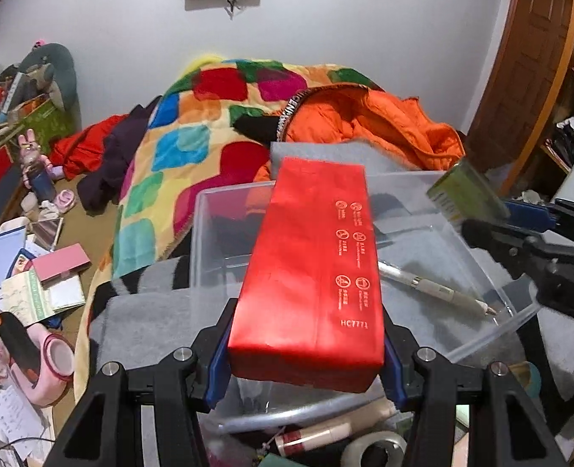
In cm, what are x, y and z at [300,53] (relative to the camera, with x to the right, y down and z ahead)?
(6.2, -111.1, 132.3)

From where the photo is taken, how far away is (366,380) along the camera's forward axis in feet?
0.26

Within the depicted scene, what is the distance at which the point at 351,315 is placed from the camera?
8.8 centimetres

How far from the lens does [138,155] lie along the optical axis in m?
0.50

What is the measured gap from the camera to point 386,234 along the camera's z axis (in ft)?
0.86

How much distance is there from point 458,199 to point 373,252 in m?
0.08

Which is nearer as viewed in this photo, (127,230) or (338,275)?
(338,275)

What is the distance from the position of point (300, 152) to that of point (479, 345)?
0.958ft

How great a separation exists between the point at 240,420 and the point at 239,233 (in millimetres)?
158

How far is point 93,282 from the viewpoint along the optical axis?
1.245 ft

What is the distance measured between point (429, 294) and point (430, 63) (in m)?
2.05

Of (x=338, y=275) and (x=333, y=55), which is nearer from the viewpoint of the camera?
(x=338, y=275)

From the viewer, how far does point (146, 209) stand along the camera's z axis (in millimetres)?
400

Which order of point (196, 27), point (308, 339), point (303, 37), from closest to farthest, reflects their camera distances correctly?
point (308, 339) → point (196, 27) → point (303, 37)

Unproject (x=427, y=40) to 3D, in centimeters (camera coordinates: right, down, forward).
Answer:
(96.9, -140.0, 127.2)

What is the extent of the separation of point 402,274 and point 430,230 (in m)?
0.09

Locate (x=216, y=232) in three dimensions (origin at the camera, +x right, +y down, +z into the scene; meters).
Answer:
(-0.060, -0.001, 0.215)

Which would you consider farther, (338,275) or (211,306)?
(211,306)

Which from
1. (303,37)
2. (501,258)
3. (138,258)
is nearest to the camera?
(501,258)

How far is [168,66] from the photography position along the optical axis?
119.1 centimetres

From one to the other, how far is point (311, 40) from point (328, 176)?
1.60 meters

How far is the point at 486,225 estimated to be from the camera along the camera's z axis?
11.7cm

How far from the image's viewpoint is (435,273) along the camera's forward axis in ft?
0.73
